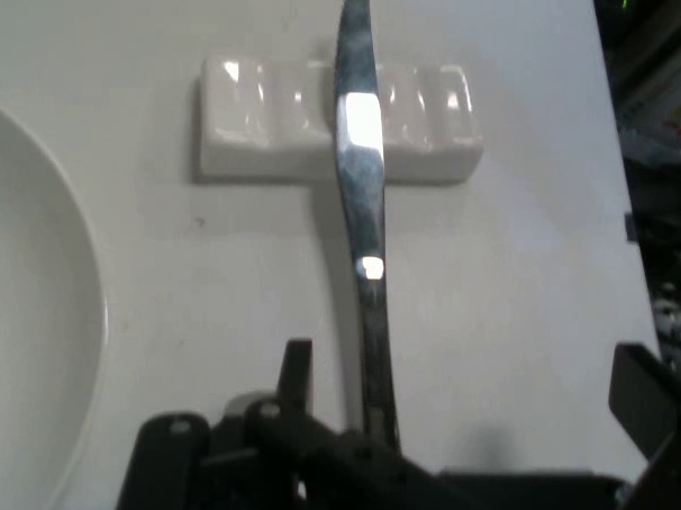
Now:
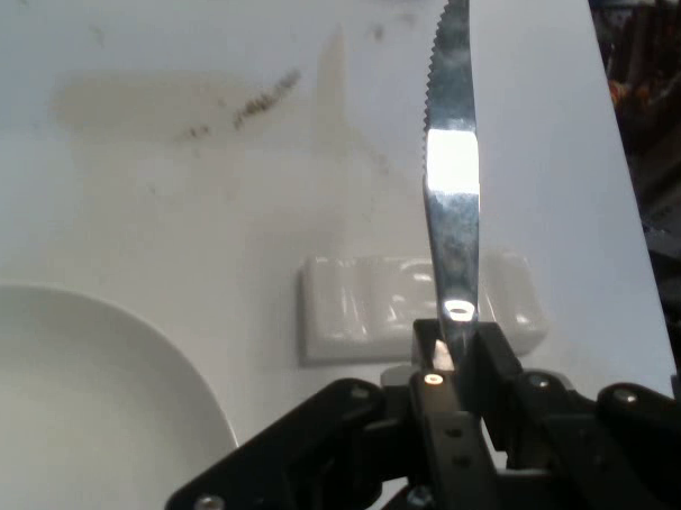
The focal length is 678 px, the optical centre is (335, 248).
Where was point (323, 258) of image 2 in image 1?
[223, 55]
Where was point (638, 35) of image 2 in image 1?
out of view
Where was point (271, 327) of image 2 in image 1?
[160, 137]
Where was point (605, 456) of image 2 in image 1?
on the gripper
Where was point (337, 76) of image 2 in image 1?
out of view
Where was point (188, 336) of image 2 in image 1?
[55, 139]
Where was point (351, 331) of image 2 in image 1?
[252, 139]
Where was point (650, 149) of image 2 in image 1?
[625, 41]
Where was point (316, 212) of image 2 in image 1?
[224, 13]
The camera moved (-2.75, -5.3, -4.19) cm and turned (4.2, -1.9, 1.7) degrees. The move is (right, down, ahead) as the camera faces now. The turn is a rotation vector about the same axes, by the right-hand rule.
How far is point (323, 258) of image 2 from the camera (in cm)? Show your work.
Match in image 1: (223, 55)
Lens distortion: small
With the camera's turn undone = (223, 55) rotated by (-4.2, 1.9, -1.7) degrees = (243, 112)
Shift in y = 112 − 258 = -146 px
Pixels from centre = 112 − 248 = -136 px
Depth = (focal length × move down − pixels from centre × move ahead) / shift = (678 × (-5.3) − (-136) × (-4.19)) / (-146) = (-3593.4 − 569.84) / (-146) = -4163.24 / (-146) = 28.5 cm
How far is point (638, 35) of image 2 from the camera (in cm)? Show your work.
Match in image 1: out of view, so can't triangulate
Depth ≈ 67.5 cm
